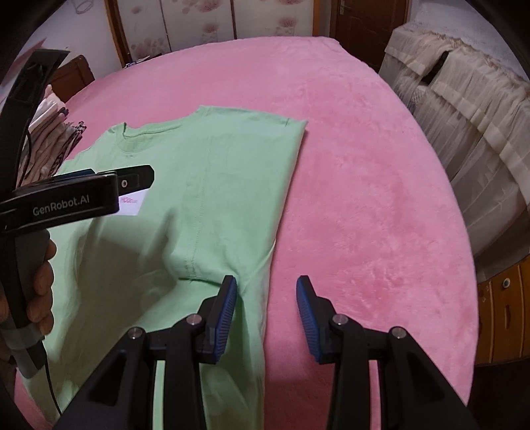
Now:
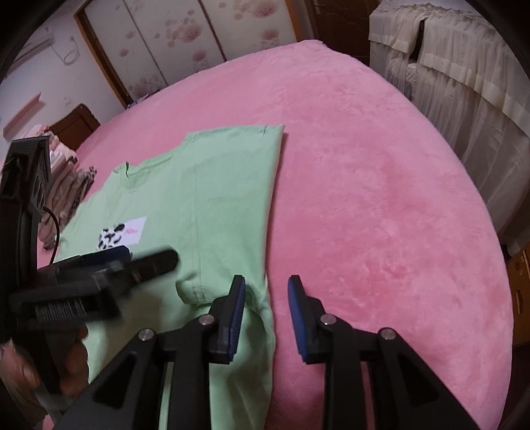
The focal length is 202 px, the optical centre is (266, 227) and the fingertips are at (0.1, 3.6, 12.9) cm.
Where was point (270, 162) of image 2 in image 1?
[289, 155]
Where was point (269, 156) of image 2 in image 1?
[289, 149]
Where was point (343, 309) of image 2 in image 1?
[353, 308]
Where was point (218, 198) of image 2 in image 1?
[230, 179]
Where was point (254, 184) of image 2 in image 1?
[270, 172]
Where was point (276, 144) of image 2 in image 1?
[297, 139]
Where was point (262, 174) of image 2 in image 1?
[280, 164]
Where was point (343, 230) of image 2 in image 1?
[357, 238]
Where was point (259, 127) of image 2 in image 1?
[280, 118]
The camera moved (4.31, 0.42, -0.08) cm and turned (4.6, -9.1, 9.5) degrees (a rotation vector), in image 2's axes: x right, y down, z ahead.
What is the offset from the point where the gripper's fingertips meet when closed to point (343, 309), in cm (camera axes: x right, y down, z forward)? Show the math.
Match in image 1: (353, 308)
Lens distortion: too large to triangulate
Depth by eye ~ 11.2 cm
Right of the camera ~ 4.8 cm
Down from the camera ~ 5.1 cm
Offset = (right, down, depth) - fingertips = (4.8, 5.1, 11.2) - (0.1, 3.6, 12.9) = (4.7, 1.5, -1.7) cm
Would the fingertips close on that exact spot? maybe
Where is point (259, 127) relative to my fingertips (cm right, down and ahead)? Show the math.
Match in image 1: (280, 118)
Lens distortion: large, but it has little effect on this depth
Corrected for the turn = (280, 118) rotated by (-4.6, 9.1, -9.5) degrees = (295, 133)
Disparity in x = 295 - 259 = 36 px
Pixels from centre = 295 - 266 = 29 px
Depth = (focal length * move right - pixels from centre * move ahead) / disparity = (202 * 4.31 - 29 * (-0.08)) / 36 = (870.62 - (-2.32)) / 36 = 872.94 / 36 = 24.2 cm
Right of the camera ~ -0.9 cm
Down from the camera ~ -13.1 cm
Offset = (right, down, depth) - fingertips = (-0.9, -13.1, 24.2) - (0.1, 3.6, 12.9) = (-1.0, -16.7, 11.3) cm
Would the fingertips close on that exact spot? no
